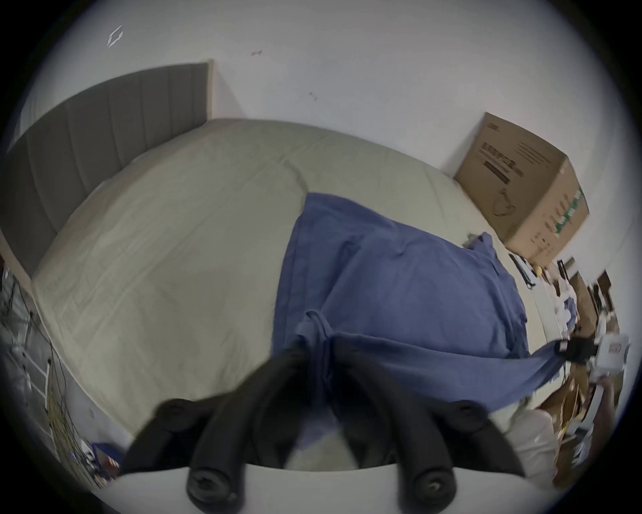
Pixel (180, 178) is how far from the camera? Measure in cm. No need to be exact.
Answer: About 35 centimeters
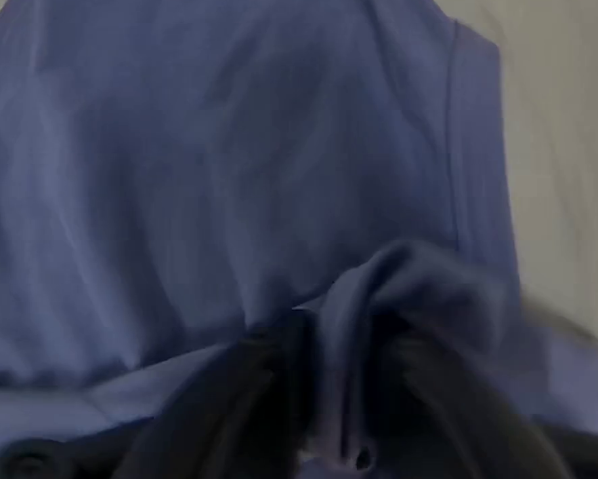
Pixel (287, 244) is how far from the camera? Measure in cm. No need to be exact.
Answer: About 14 centimeters
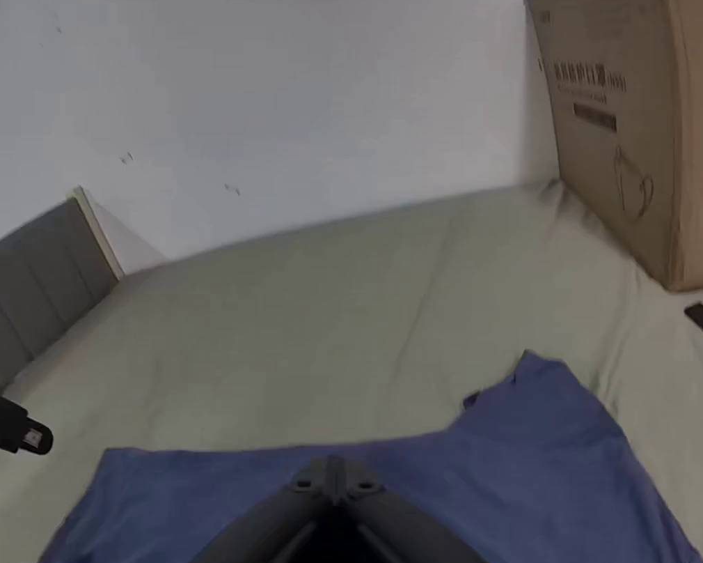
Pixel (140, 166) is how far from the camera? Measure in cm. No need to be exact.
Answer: About 114 centimeters
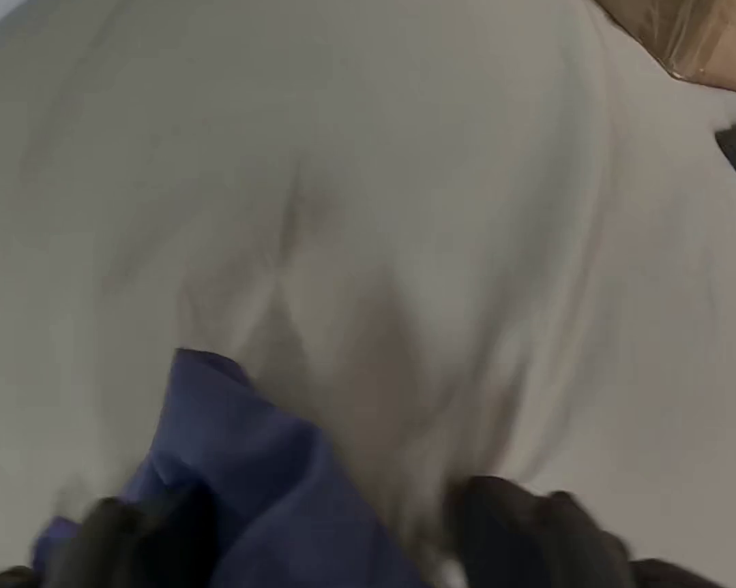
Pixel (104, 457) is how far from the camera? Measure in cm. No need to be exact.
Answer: About 11 centimeters
